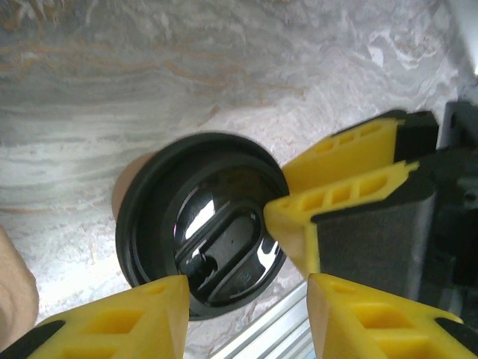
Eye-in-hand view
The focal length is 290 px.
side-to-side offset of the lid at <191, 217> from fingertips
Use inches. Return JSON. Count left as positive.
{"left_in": 0.8}
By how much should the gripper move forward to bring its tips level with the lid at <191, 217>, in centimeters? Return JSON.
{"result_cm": 2.8}
